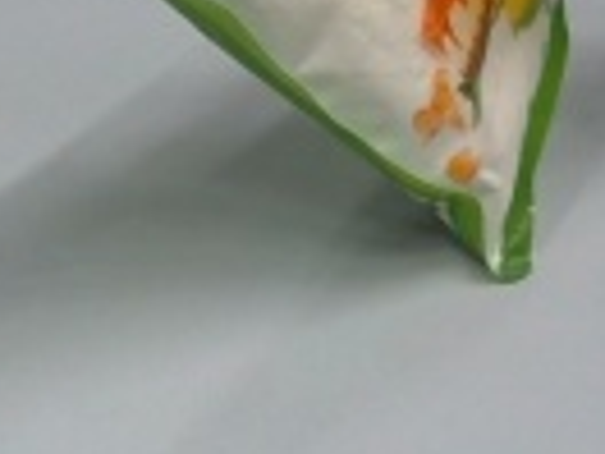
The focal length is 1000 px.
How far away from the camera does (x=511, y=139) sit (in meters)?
0.319

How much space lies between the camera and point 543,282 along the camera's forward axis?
304 mm

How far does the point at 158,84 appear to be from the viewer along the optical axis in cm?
47.7

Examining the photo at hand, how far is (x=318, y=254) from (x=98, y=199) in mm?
100

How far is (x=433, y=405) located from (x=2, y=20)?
42.1 centimetres

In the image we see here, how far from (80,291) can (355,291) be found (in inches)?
3.60

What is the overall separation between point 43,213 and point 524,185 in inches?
7.07

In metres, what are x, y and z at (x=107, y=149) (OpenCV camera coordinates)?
(-0.082, -0.033, 0.419)

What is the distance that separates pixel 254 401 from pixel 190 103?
214 mm

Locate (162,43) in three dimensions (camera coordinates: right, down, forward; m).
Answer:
(-0.074, -0.097, 0.526)

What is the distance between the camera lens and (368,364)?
280mm

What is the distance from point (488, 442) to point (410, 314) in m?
0.059

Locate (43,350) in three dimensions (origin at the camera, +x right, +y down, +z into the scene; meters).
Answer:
(-0.079, 0.038, 0.303)

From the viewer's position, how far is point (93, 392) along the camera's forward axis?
0.929 ft

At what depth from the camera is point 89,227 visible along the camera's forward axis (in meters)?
0.365

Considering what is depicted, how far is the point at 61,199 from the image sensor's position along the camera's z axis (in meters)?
0.386

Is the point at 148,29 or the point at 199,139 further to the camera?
the point at 148,29

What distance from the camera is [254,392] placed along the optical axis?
0.904 feet

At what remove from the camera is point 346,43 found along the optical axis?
29.2cm
